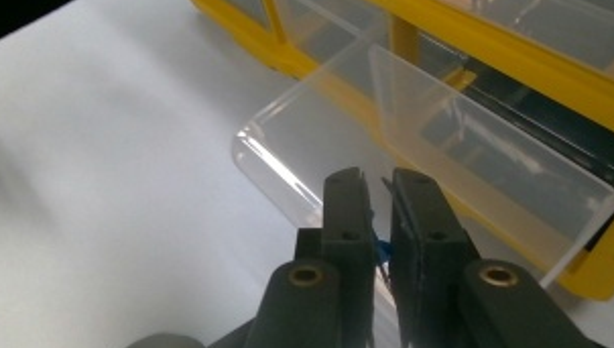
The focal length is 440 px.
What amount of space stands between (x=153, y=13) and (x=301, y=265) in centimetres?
41.3

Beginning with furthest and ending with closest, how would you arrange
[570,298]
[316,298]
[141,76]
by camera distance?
[141,76]
[570,298]
[316,298]

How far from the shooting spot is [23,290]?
0.281 metres

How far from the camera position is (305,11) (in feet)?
0.873

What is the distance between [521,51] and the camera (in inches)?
5.75

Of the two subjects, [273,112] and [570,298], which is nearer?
[273,112]

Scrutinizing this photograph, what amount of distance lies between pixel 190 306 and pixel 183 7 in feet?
0.947

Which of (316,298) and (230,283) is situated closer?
(316,298)

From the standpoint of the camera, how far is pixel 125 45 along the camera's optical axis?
404 mm

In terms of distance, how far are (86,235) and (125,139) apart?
0.078m

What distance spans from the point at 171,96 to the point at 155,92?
0.017 m

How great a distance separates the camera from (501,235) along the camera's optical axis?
216 mm

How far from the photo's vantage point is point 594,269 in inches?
6.87

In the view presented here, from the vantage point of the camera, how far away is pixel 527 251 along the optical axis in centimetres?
20.4

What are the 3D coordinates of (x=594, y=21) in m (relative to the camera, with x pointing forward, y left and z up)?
(0.123, -0.084, 0.045)

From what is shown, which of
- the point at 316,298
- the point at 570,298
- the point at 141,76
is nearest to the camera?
the point at 316,298

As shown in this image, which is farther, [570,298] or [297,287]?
[570,298]

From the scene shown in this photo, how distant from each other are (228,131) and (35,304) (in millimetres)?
159

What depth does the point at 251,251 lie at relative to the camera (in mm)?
262

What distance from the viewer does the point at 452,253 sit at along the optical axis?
0.244 feet

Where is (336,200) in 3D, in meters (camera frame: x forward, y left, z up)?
(0.093, -0.006, -0.006)

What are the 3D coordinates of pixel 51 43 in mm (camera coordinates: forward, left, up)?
(431, 238, 122)

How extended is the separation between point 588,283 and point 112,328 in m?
0.244
